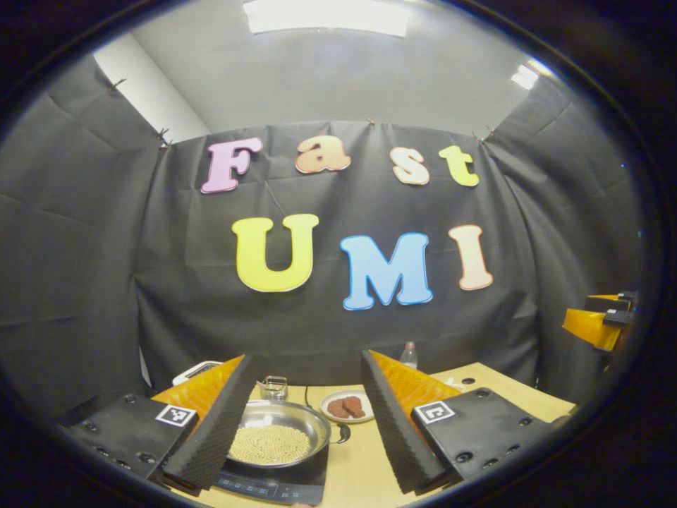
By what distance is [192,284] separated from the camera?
77.4cm

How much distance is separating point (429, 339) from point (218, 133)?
5.117 ft

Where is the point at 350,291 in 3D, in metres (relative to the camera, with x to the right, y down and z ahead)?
(0.046, 0.161, 0.842)

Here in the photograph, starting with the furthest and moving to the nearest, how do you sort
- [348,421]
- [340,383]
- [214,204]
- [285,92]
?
[285,92] > [214,204] > [340,383] > [348,421]

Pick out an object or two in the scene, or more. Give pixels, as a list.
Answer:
- tabletop (359, 465)

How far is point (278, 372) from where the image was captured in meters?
0.751

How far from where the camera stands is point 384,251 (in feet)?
2.919

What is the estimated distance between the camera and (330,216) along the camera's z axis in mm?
909

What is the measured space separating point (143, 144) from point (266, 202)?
905mm

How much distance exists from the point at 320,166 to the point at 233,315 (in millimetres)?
827

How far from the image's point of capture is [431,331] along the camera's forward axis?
81.6 cm

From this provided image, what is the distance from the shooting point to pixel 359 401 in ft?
1.956

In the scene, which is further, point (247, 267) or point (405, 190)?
point (405, 190)

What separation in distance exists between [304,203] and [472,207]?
31.92 inches

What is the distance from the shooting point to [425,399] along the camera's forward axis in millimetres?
73

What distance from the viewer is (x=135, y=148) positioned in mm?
702

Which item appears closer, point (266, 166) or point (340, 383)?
point (340, 383)

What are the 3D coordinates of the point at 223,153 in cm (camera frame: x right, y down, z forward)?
(-56.5, -59.4, 93.5)
